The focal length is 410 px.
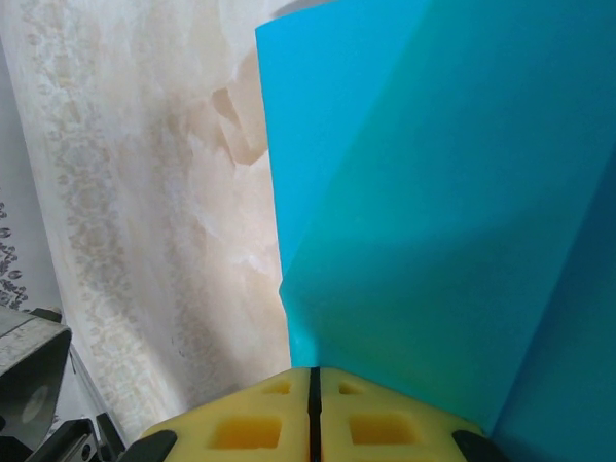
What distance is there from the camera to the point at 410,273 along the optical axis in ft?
0.233

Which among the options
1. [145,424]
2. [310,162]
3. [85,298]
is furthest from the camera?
[85,298]

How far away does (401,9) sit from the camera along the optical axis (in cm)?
6.1

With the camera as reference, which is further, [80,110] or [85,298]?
[85,298]

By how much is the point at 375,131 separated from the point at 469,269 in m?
0.028

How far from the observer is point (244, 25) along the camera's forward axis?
0.095 metres

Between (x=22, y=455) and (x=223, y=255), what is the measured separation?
7.9cm

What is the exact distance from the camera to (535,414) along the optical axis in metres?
0.060

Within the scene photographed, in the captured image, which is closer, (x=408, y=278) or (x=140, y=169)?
(x=408, y=278)

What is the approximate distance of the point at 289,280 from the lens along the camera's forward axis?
0.097 metres

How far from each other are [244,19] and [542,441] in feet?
0.334

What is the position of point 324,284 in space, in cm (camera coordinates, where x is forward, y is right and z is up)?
(8.8, 0.4, -1.2)

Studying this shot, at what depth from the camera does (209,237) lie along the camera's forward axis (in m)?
0.134

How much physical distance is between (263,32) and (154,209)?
109 millimetres

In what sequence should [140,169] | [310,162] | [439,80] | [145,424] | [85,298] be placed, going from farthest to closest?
1. [85,298]
2. [145,424]
3. [140,169]
4. [310,162]
5. [439,80]

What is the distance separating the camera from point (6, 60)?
46.3 centimetres

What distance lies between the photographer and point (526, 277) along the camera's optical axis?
5.7cm

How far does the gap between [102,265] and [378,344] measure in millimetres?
259

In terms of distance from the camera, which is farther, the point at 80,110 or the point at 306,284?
the point at 80,110

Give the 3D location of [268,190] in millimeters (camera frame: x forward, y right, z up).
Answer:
(101, -10, 10)

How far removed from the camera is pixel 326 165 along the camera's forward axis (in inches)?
3.15

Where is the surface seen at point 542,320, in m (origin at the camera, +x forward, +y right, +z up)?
(0.056, 0.033, -0.013)

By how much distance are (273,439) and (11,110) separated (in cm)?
59.6
